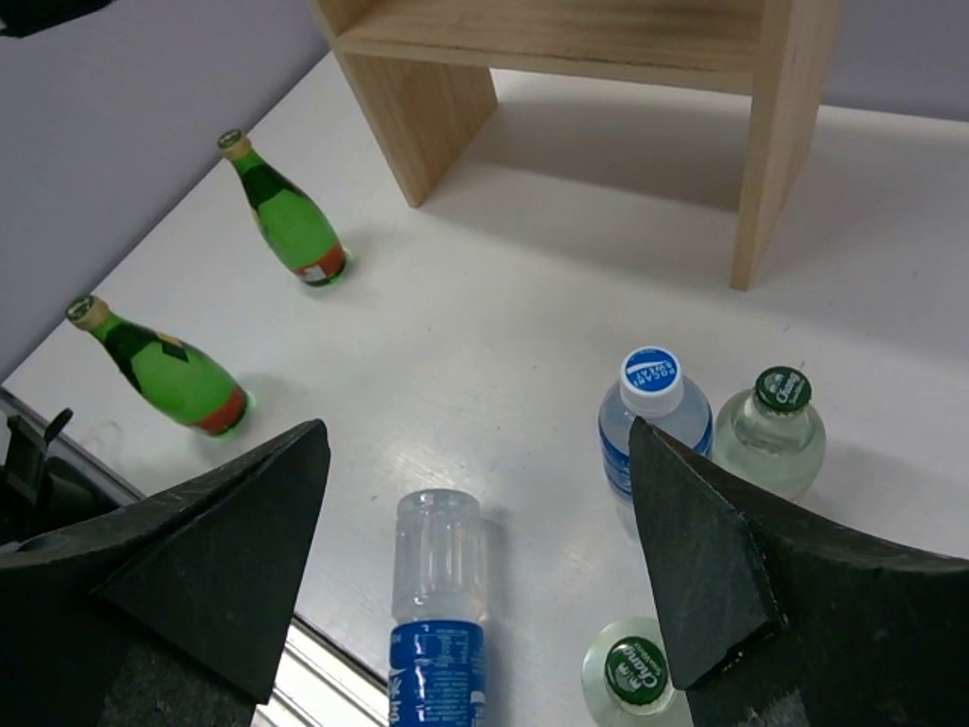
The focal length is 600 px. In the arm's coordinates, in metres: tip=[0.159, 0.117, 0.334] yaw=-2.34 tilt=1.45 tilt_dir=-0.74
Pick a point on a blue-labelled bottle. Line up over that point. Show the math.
Blue-labelled bottle: pixel (435, 680)
Going straight down, the gripper lands at: (616, 632)
Error right in the image ≈ -0.112 m
Error up in the image ≈ -0.034 m
Image right, in the arm's axes = (cos(yaw), sin(yaw)) = (cos(-2.34), sin(-2.34)) = (-0.696, -0.718)
Image up, in the arm's axes = (-sin(yaw), cos(yaw)) = (0.718, -0.696)
Move = error right × image right + error up × image up = -0.112 × (-0.696, -0.718) + (-0.034) × (0.718, -0.696) = (0.054, 0.104) m
Target = tip + move = (0.159, 0.117) + (0.054, 0.104) = (0.213, 0.221) m
Distance to move = √(0.054² + 0.104²) = 0.117 m
Lined up before moving (within 0.02 m)? 0.117 ≥ 0.02, so no
